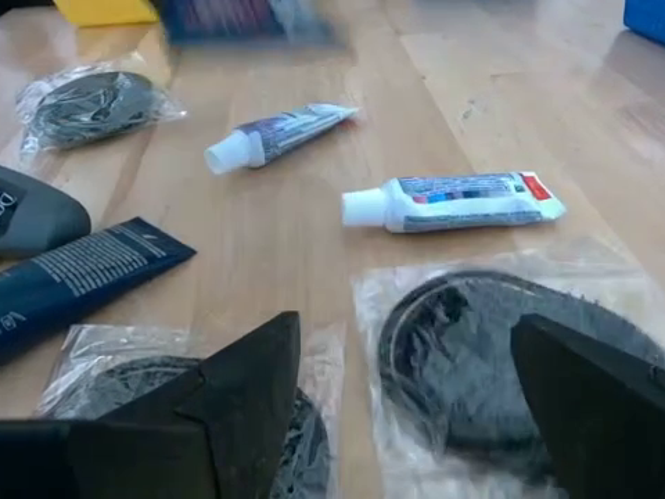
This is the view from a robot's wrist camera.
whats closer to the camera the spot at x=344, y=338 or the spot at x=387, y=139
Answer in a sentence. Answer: The spot at x=344, y=338 is the nearer one.
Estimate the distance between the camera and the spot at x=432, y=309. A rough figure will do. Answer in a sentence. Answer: The depth is 17 centimeters.
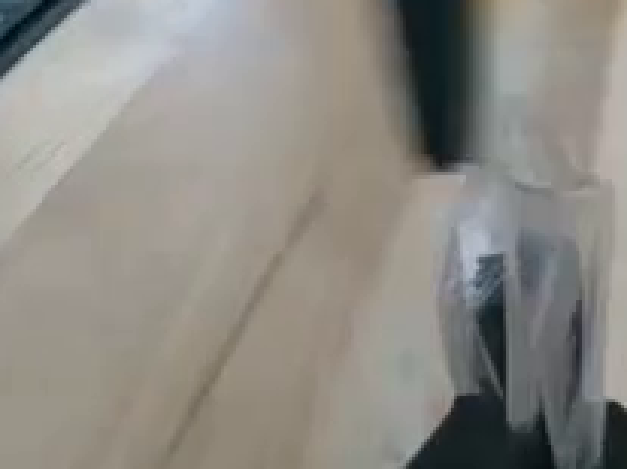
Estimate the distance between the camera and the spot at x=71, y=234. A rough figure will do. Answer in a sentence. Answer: The depth is 26 centimeters.
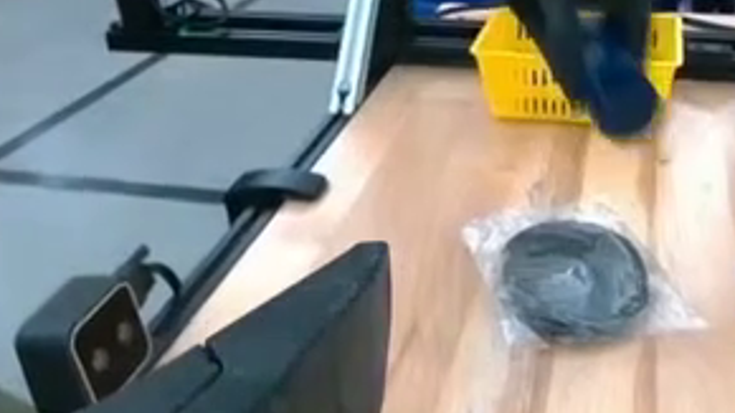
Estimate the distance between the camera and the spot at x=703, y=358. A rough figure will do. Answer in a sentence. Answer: The depth is 38 centimeters.
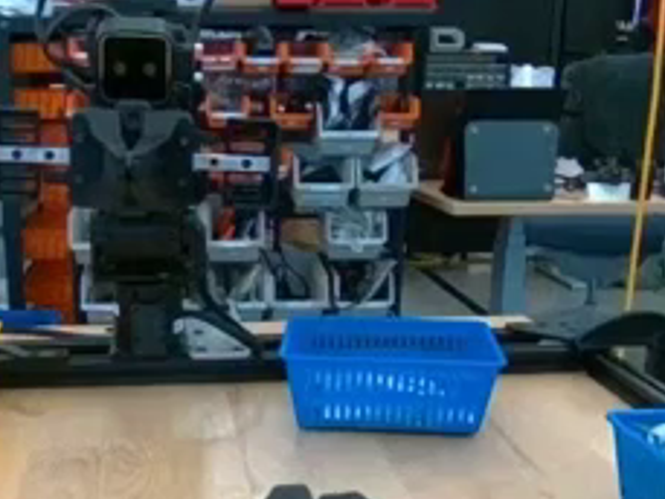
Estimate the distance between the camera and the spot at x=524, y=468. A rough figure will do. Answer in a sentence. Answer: The depth is 62 centimeters.
